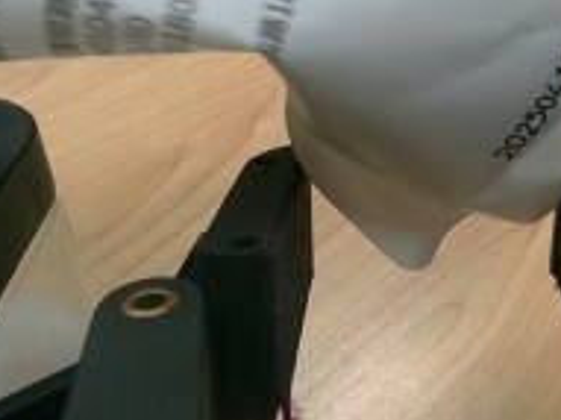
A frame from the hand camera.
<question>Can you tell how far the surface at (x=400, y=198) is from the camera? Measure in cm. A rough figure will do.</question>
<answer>7</answer>
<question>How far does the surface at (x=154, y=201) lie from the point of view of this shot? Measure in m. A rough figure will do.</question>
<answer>0.24</answer>
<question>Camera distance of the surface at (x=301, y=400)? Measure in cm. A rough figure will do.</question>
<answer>17</answer>
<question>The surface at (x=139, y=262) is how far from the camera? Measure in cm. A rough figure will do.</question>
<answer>21</answer>
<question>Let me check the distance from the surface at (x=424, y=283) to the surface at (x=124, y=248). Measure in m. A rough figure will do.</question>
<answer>0.10</answer>
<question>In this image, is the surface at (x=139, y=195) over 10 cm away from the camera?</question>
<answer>Yes</answer>
